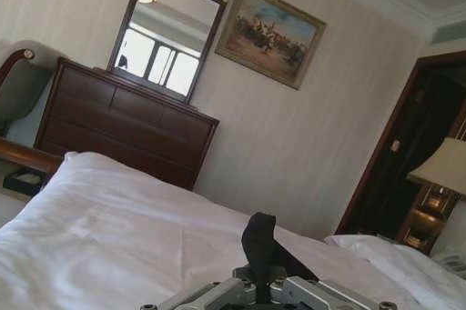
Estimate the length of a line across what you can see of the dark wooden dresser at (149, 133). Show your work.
Actual span ≈ 113.3 cm
Endpoints: (47, 102), (206, 151)
Apparent span = √((206 − 47)² + (151 − 102)²) = 166 px
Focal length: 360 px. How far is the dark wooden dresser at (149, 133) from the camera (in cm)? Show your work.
Depth = focal length × actual span / apparent span = 360 × 113.3 / 166 = 245.7 cm
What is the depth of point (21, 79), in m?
2.282
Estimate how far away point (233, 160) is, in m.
3.233
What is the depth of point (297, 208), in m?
3.464
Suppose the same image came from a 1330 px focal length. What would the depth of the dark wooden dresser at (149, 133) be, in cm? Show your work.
Depth = focal length × actual span / apparent span = 1330 × 113.3 / 166 = 907.8 cm
